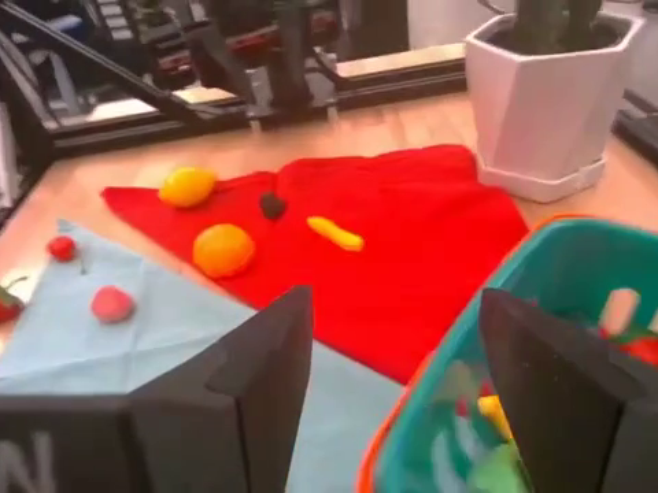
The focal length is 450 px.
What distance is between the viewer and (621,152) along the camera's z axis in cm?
45.3

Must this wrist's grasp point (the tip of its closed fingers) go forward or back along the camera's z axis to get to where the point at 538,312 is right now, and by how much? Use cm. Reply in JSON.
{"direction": "back", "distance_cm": 1.9}

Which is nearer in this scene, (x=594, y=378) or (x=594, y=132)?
(x=594, y=378)

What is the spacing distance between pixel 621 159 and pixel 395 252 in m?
0.272

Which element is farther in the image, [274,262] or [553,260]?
[274,262]

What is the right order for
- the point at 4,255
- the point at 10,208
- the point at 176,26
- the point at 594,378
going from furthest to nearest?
the point at 10,208 → the point at 4,255 → the point at 176,26 → the point at 594,378

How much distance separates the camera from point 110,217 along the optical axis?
1.690ft

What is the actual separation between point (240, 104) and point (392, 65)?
259mm

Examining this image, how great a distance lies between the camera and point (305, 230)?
435 mm

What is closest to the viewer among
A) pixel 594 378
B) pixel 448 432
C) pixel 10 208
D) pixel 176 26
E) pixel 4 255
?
pixel 594 378

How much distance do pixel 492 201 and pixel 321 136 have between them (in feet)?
0.851

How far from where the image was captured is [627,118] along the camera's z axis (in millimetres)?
469

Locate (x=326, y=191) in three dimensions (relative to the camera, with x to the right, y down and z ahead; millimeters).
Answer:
(-1, -59, 474)

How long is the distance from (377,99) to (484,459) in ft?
1.644

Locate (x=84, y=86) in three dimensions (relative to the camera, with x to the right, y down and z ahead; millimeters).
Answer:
(-1102, -722, 2056)

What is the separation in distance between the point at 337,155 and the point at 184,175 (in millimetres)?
177

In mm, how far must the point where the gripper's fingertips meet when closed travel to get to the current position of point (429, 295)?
252

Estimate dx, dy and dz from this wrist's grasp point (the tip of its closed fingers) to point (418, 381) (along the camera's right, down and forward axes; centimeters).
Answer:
(2.3, 4.1, 8.4)

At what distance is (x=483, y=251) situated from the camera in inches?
14.64

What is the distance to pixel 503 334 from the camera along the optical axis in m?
0.091

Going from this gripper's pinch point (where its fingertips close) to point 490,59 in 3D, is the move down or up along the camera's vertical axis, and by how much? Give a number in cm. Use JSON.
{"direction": "up", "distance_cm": 17.4}

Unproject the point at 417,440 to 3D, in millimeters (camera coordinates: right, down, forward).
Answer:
(38, 82, 186)

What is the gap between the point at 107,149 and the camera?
0.646m

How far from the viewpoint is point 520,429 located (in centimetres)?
8.5

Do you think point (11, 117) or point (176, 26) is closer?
point (176, 26)

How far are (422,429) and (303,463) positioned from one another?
108 millimetres

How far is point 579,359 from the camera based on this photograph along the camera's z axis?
69mm
